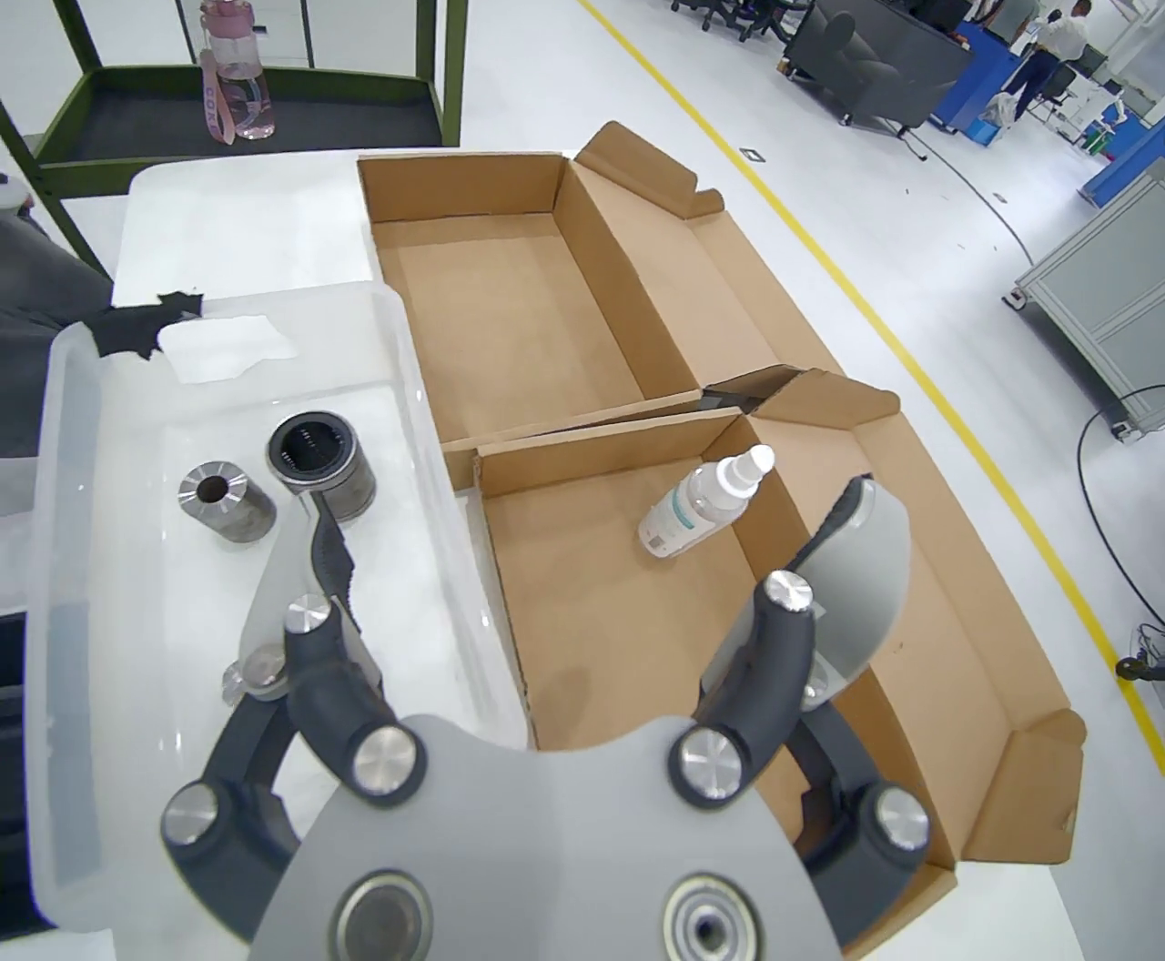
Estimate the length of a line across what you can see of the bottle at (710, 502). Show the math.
Actual span ≈ 3.9 cm
Edge pixels: (692, 472), (725, 526)
Span in pixels = √((725 − 692)² + (526 − 472)²) = 63 px
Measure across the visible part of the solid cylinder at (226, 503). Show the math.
Actual span ≈ 3.8 cm
Edge pixels: (210, 528), (246, 474)
Span in pixels = √((246 − 210)² + (528 − 474)²) = 65 px
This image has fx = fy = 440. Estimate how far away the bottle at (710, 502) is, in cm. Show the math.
Depth = focal length × actual span / span in pixels = 440 × 3.9 / 63 = 27.2 cm
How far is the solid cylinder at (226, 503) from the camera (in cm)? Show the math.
Depth = focal length × actual span / span in pixels = 440 × 3.8 / 65 = 25.7 cm
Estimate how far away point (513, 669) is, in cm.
28.1
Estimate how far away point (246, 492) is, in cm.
26.1
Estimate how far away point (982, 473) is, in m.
1.36
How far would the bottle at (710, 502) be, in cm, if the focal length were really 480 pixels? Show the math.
Depth = focal length × actual span / span in pixels = 480 × 3.9 / 63 = 29.7 cm
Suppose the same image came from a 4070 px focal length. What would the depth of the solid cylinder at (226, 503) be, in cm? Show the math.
Depth = focal length × actual span / span in pixels = 4070 × 3.8 / 65 = 237.9 cm
